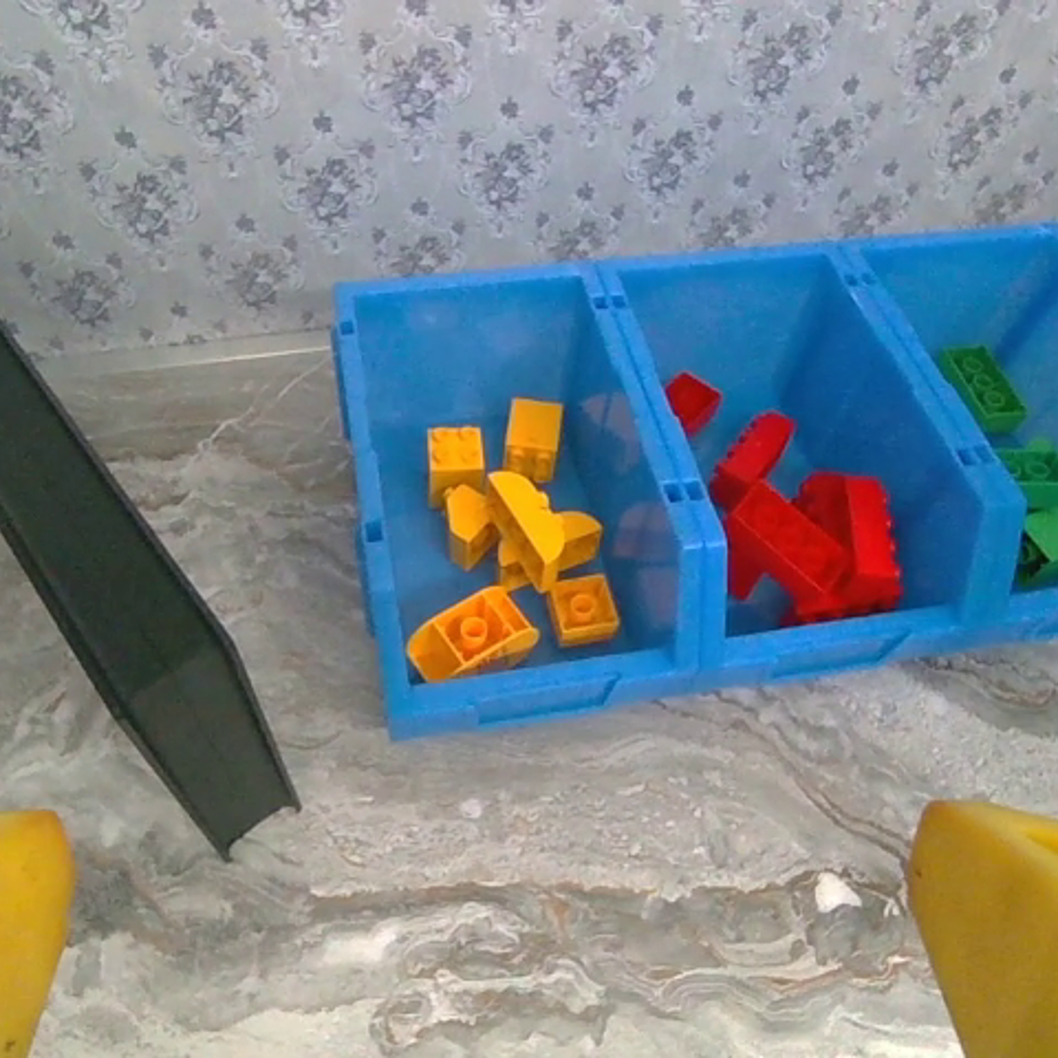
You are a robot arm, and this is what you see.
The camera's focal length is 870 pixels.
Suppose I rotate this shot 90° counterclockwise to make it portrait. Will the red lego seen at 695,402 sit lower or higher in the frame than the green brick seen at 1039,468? Lower
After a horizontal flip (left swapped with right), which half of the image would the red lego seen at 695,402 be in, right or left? Left
